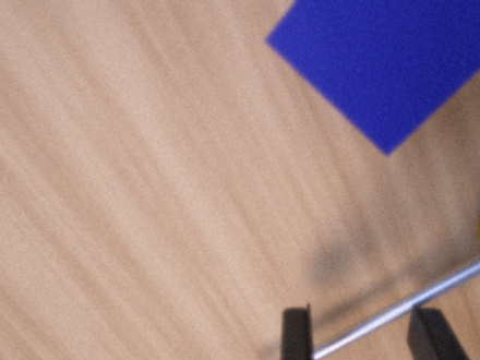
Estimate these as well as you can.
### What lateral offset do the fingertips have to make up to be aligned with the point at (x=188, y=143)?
Should be 3.8 centimetres left.

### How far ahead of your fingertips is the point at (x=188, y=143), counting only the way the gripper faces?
The point at (x=188, y=143) is 1.4 centimetres ahead.

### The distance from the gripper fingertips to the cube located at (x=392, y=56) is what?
About 5.7 centimetres from the cube located at (x=392, y=56).

